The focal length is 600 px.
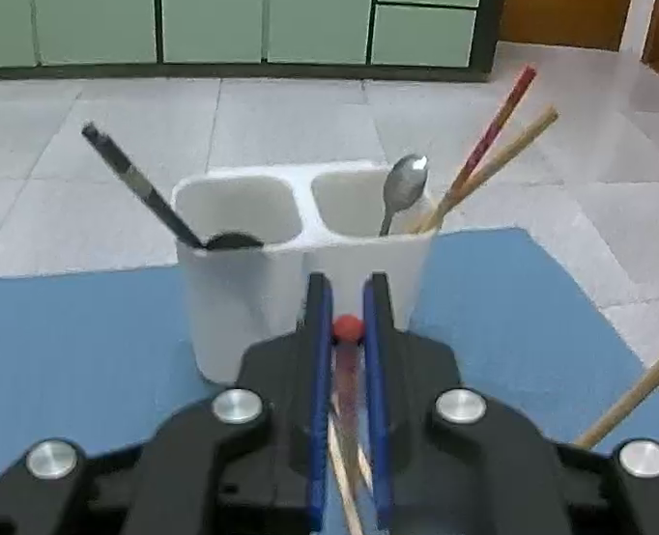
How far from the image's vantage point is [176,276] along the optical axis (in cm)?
46.5

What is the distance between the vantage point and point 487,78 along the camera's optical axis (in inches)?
85.52

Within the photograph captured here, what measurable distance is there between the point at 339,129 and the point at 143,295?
1.386 metres

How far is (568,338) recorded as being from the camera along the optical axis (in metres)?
0.439

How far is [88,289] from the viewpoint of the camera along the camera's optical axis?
1.454 feet

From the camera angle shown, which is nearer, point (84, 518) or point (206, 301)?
point (84, 518)

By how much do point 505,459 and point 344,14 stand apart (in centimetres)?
201.4

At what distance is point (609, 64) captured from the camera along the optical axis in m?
2.473

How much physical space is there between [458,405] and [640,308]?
1.313 m

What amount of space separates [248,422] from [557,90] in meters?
2.359

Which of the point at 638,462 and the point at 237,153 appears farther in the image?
the point at 237,153

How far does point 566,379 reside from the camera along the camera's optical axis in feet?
1.338

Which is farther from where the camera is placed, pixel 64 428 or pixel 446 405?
pixel 64 428

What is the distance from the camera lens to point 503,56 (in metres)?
2.387

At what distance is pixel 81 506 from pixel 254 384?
0.113 feet

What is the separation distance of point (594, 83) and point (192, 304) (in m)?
2.370

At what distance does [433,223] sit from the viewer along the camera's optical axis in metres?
0.334

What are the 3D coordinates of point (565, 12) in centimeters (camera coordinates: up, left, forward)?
(119.5, -115.0, 251.1)

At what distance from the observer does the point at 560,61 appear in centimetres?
241.7

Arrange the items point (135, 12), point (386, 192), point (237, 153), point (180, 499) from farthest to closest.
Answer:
point (135, 12)
point (237, 153)
point (386, 192)
point (180, 499)

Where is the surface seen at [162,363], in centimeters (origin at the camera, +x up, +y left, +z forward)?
(-6.9, 11.4, 39.9)

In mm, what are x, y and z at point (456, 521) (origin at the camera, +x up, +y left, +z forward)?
(-35, -16, 73)

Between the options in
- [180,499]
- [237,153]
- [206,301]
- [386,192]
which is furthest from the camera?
[237,153]
